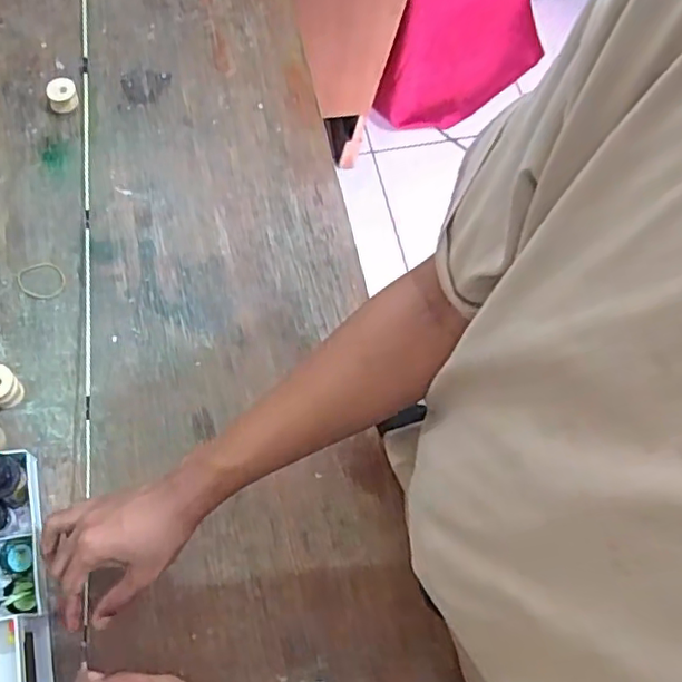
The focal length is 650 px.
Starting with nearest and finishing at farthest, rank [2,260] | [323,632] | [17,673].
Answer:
[17,673]
[323,632]
[2,260]

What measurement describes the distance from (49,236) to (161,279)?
0.132 m

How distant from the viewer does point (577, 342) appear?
0.984 ft

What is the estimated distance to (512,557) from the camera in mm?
354

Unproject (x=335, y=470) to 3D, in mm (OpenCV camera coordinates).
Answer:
(-13, 118, 611)

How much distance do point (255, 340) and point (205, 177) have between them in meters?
0.198

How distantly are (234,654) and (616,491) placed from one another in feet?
1.218

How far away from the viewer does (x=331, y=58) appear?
4.210 feet

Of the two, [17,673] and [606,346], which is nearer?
[606,346]

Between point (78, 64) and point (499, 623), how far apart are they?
0.713 meters

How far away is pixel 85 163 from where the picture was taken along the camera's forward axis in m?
0.685

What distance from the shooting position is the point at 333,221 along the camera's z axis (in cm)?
71.8

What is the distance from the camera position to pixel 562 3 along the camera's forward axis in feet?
6.217

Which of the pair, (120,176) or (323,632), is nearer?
(323,632)

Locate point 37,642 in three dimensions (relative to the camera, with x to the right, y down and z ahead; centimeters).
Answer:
(-25.9, 25.8, 50.3)

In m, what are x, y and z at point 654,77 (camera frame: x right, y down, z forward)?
(0.103, -0.093, 0.272)

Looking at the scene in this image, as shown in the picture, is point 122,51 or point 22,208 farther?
point 122,51

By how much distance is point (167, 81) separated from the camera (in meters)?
0.757

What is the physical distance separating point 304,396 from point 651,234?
24.3 cm

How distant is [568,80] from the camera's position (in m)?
0.302

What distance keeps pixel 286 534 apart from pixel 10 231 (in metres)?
0.425

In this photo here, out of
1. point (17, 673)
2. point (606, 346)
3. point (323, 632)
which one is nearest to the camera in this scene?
point (606, 346)

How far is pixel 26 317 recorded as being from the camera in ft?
2.007
